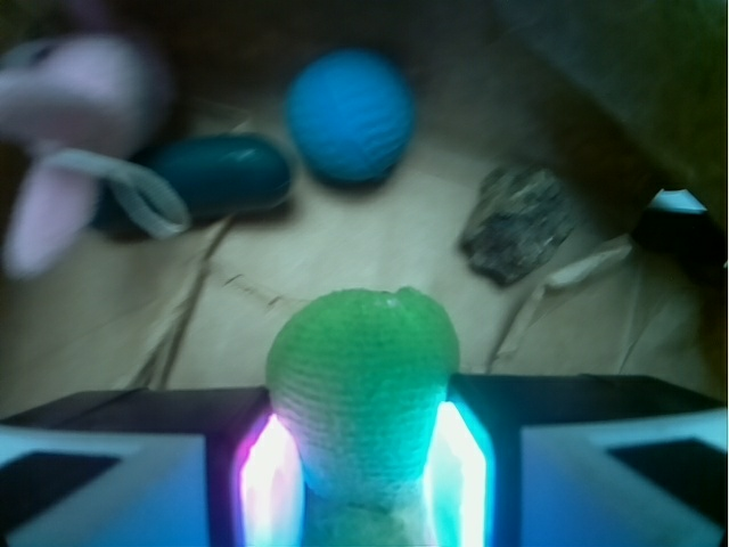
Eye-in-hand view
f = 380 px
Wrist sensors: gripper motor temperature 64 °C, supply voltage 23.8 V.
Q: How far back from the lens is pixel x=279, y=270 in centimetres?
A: around 13.4 centimeters
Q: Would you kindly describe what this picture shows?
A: A gripper with brightly lit jaws is around a rounded green object, with a blue ball, a dark teal rounded object, a pale pink soft-looking item and a rough grey lump on a creased brown surface beyond it.
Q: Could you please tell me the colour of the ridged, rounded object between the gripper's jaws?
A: Green
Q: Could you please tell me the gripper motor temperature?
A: The gripper motor temperature is 64 °C.
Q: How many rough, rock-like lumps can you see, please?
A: Just one
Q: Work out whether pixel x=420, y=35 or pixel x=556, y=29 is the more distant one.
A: pixel x=420, y=35
